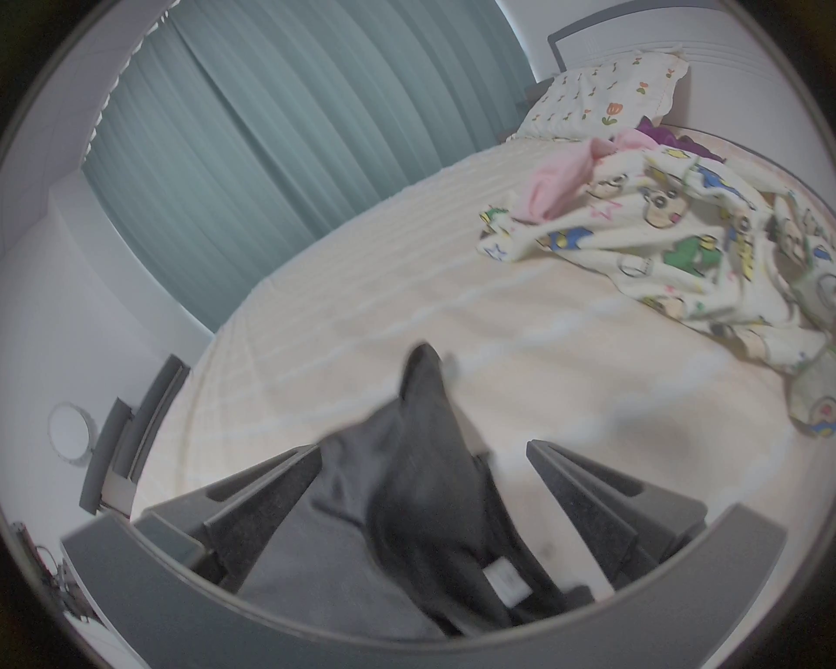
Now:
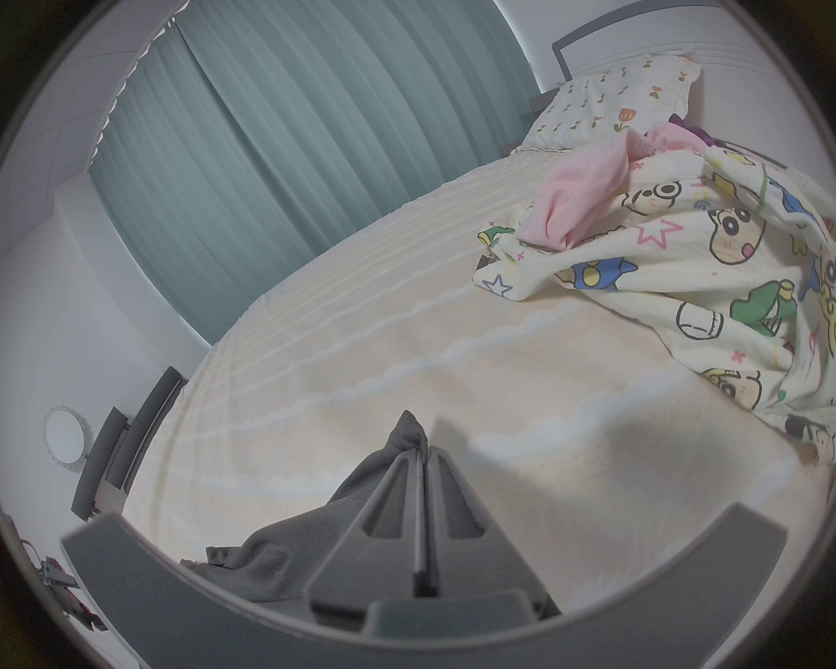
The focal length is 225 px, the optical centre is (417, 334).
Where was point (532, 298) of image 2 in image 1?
[521, 259]
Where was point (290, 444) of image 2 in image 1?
[333, 378]
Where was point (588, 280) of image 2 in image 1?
[559, 243]
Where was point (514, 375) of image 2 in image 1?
[509, 305]
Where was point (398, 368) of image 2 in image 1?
[422, 311]
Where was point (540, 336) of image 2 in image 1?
[526, 282]
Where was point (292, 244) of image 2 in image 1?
[294, 229]
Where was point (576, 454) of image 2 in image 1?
[553, 344]
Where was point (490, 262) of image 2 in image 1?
[489, 235]
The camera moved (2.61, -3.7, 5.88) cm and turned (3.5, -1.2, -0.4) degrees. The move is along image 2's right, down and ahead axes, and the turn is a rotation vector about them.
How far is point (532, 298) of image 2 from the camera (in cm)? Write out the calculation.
Same point in image 1: (521, 259)
Lens distortion: too large to triangulate
Depth: about 16.1 cm
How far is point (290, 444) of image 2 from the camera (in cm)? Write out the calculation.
Same point in image 1: (333, 378)
Lens distortion: too large to triangulate
Depth: about 17.1 cm
